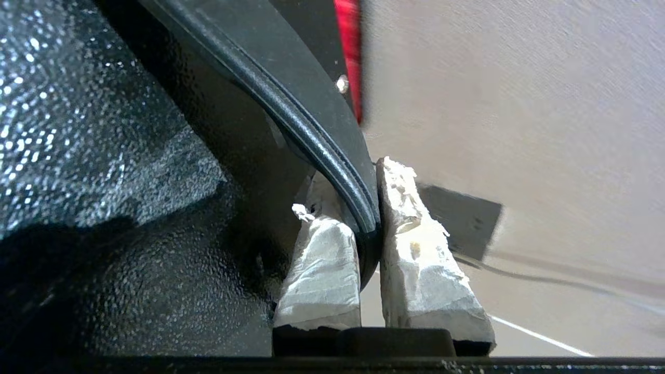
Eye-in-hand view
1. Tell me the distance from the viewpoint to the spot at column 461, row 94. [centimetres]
Looks like 26 cm.
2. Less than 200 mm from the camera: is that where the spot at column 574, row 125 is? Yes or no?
No.
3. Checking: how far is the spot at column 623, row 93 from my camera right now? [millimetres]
Estimated at 208 mm.
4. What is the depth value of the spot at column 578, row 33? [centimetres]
It's roughly 19 cm from the lens.
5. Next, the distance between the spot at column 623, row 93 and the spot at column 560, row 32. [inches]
Just about 2 in.
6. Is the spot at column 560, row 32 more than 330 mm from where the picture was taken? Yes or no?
No.
